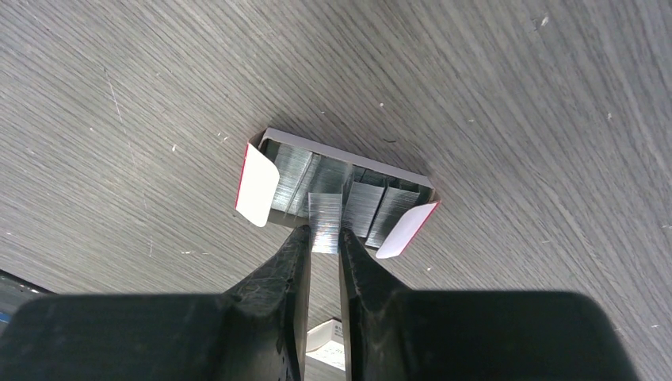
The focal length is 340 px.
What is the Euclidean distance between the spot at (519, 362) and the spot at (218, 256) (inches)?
7.0
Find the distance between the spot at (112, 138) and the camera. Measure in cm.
13.9
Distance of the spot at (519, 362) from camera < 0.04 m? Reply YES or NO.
YES.
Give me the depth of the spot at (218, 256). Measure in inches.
7.4
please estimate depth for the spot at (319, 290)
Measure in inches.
8.0
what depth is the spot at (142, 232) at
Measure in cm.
17.9
